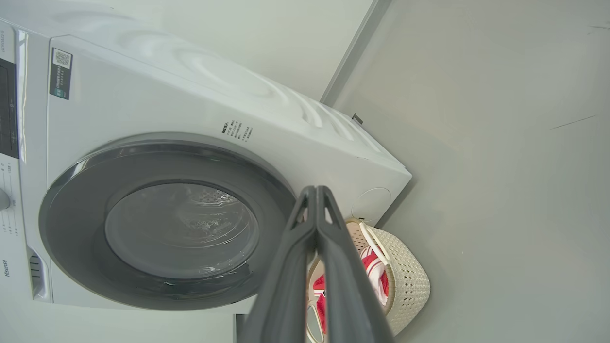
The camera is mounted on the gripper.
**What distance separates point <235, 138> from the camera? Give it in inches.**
approximately 16.4 in

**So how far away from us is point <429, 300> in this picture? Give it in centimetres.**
approximately 45.5 cm

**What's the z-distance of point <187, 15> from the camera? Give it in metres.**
approximately 0.809 m

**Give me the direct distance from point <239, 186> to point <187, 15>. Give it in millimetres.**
approximately 715 mm

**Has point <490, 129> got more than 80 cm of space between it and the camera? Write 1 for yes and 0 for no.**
0

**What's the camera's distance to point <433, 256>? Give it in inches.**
approximately 19.1 in

